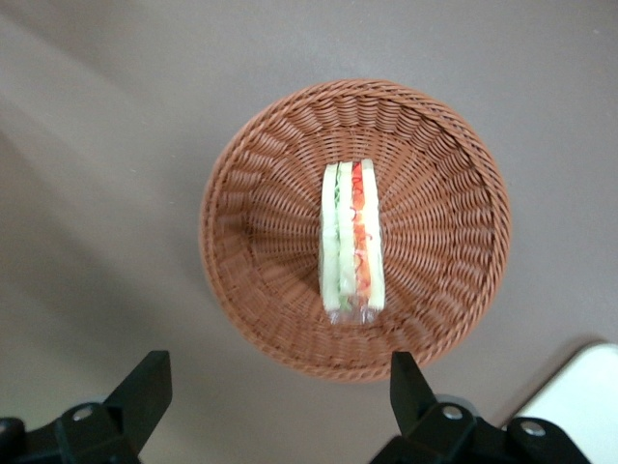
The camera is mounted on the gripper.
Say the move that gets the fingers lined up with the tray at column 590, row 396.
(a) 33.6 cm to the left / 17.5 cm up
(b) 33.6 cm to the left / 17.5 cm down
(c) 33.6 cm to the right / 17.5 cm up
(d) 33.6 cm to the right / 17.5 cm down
d
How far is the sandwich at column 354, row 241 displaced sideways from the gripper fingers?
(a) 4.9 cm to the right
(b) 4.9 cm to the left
a
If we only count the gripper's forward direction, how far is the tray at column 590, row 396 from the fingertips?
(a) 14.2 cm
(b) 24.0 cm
b
